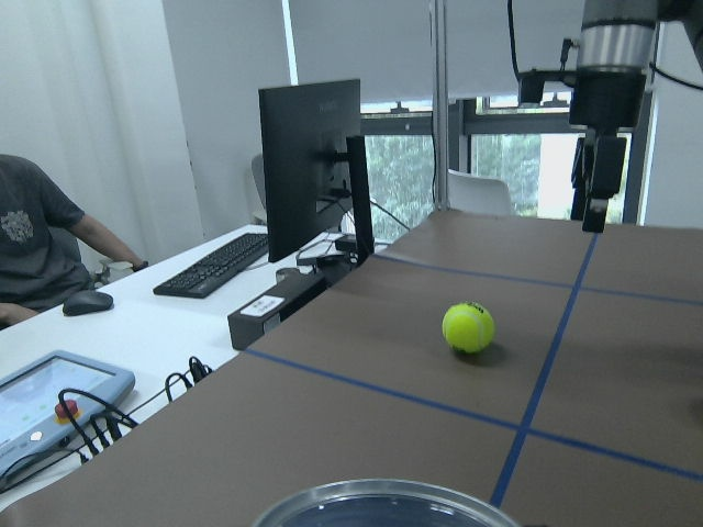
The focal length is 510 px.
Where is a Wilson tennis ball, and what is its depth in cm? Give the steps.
Pixel: (467, 323)
Edges: (442, 327), (493, 327)
Size in the image = 493 - 442 = 51 px
True size ~ 7.2 cm
Distance from the camera = focal length * true size / size in the image = 510 * 7.2 / 51 = 72.0 cm
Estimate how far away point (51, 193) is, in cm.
169.2
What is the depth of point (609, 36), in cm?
49.6
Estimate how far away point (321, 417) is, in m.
0.623
